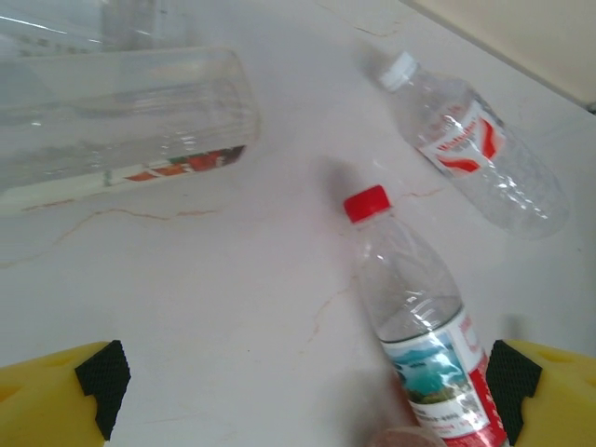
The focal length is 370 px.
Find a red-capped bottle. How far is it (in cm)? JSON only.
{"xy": [414, 317], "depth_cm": 23.9}
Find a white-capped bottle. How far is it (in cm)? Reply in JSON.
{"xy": [470, 149], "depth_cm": 31.5}
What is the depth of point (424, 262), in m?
0.256
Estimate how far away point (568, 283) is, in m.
0.435
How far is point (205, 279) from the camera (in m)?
0.227
